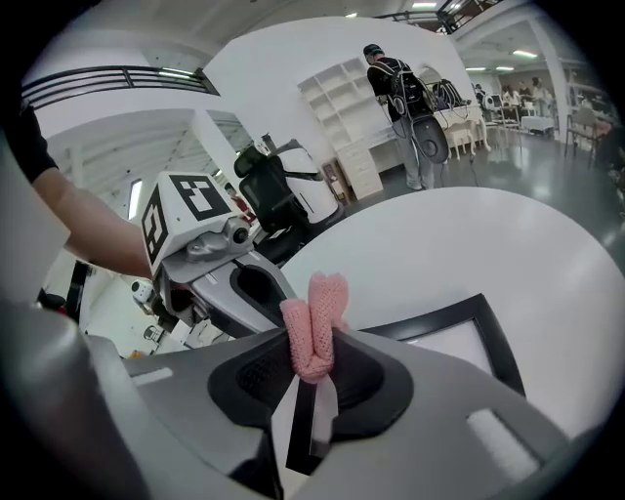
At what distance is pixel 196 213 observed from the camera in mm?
102

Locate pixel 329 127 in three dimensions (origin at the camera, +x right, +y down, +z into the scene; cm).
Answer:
(27.0, -188.9, 180.9)

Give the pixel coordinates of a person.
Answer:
(377, 80)

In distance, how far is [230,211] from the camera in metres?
0.135

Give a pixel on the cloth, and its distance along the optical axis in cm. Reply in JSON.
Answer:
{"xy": [314, 327], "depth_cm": 8.6}

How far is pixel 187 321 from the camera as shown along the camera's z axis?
0.128m

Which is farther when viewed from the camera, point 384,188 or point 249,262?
point 384,188

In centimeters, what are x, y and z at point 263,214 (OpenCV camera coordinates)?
(-43.3, -35.1, 126.6)

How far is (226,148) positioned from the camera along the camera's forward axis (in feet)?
5.203

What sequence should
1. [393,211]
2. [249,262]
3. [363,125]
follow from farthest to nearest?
[363,125] → [393,211] → [249,262]

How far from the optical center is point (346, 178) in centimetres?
203.0

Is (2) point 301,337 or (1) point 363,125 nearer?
(2) point 301,337

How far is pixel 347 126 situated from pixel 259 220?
1.928 meters

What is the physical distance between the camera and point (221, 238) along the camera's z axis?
12.4cm

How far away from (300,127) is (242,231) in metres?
2.712

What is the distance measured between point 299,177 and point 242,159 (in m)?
0.536

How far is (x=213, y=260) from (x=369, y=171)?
2.153 metres

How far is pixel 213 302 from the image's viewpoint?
9.8 cm

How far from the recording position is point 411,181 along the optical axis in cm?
146.9
